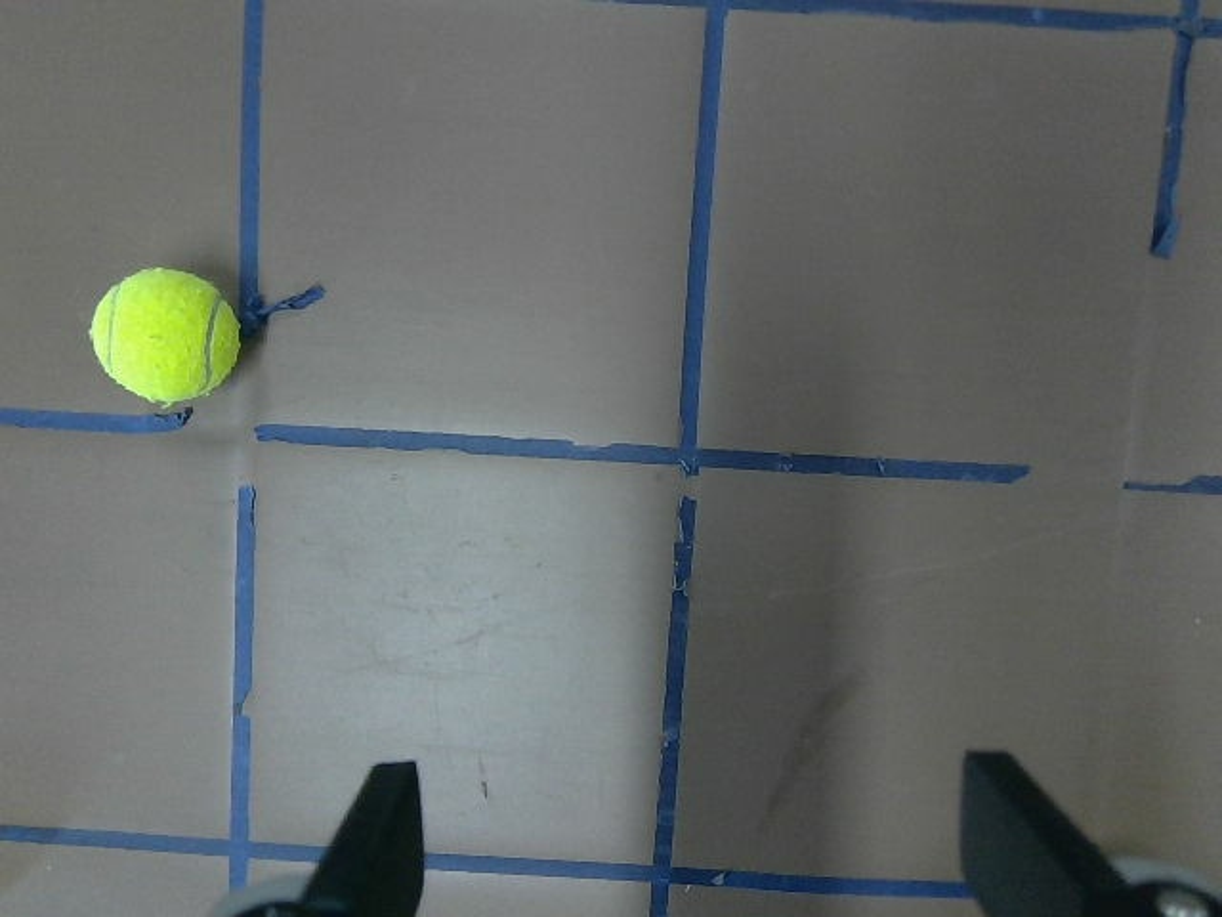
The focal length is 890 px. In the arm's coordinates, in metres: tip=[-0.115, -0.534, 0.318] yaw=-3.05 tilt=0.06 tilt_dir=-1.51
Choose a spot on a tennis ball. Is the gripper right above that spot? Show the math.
Tennis ball: at (163, 329)
Going straight down, the gripper lands at: (643, 538)
Gap right in the picture ≈ -0.225 m
Gap up in the picture ≈ 0.111 m
Picture right, in the arm's axes = (cos(yaw), sin(yaw)) = (cos(-3.05), sin(-3.05)) = (-0.996, -0.091)
Picture up, in the arm's axes = (-sin(yaw), cos(yaw)) = (0.091, -0.996)
Move = gap right * picture right + gap up * picture up = -0.225 * (-0.996, -0.091) + 0.111 * (0.091, -0.996) = (0.234, -0.090) m
New position = tip + move = (-0.115, -0.534) + (0.234, -0.090) = (0.119, -0.624) m
Length of the move = sqrt(0.234^2 + (-0.090)^2) = 0.251 m
Lined up (within 0.02 m)? 0.251 >= 0.02, so no
